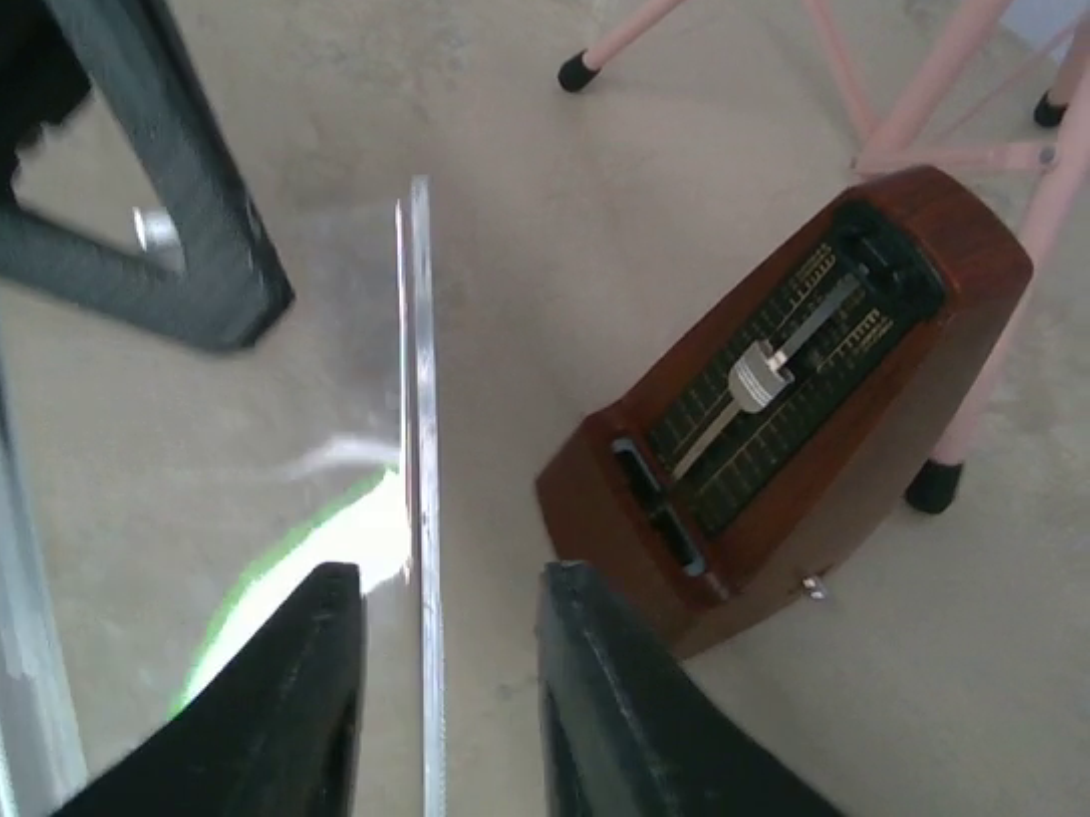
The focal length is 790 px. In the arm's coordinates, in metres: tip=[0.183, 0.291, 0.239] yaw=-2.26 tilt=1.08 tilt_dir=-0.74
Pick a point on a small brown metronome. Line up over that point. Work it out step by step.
Small brown metronome: pixel (779, 430)
Where the gripper would land: (405, 790)
Gap right in the image ≈ 0.098 m
Gap up in the image ≈ 0.077 m
Image right, in the arm's axes = (cos(yaw), sin(yaw)) = (cos(-2.26), sin(-2.26)) = (-0.636, -0.772)
Image up, in the arm's axes = (-sin(yaw), cos(yaw)) = (0.772, -0.636)
Move = gap right * image right + gap up * image up = 0.098 * (-0.636, -0.772) + 0.077 * (0.772, -0.636) = (-0.003, -0.125) m
Target = tip + move = (0.183, 0.291) + (-0.003, -0.125) = (0.180, 0.166) m
Distance to move = sqrt((-0.003)^2 + (-0.125)^2) = 0.125 m
Lined up before moving (within 0.02 m)? 0.125 >= 0.02, so no
